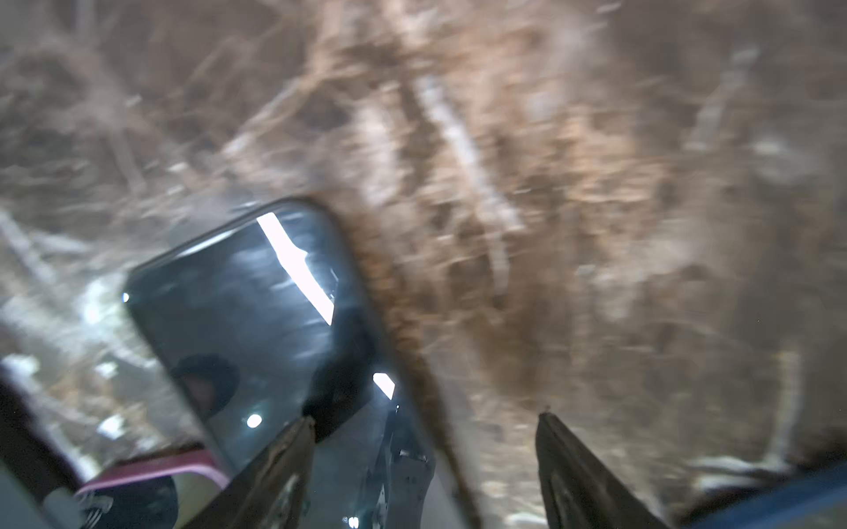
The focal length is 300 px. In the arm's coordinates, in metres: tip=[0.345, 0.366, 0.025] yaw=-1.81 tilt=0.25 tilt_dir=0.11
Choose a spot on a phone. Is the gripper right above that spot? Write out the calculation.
Phone: pixel (238, 311)
Spot straight below the gripper: (422, 410)
Offset right in the picture ≈ -0.057 m
Offset up in the picture ≈ 0.035 m
Picture right, in the arm's axes = (cos(yaw), sin(yaw)) = (cos(-1.81), sin(-1.81)) = (-0.237, -0.972)
Picture up, in the arm's axes = (-sin(yaw), cos(yaw)) = (0.972, -0.237)
Move = offset right * picture right + offset up * picture up = -0.057 * (-0.237, -0.972) + 0.035 * (0.972, -0.237) = (0.048, 0.047) m
Target = tip + move = (0.345, 0.366) + (0.048, 0.047) = (0.393, 0.413) m
Distance to move = sqrt(0.048^2 + 0.047^2) = 0.067 m
Lined up (within 0.02 m)? 0.067 >= 0.02, so no
